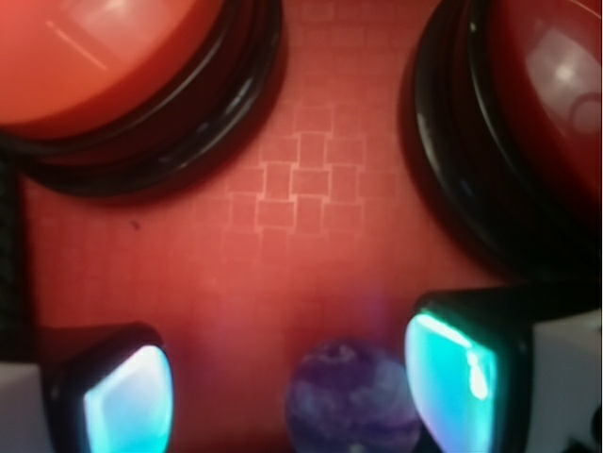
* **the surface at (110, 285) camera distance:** 3 inches
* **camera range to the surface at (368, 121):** 3 inches
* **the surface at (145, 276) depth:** 3 inches
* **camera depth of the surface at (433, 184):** 3 inches
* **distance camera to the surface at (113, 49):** 2 inches
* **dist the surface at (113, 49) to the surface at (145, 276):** 2 inches
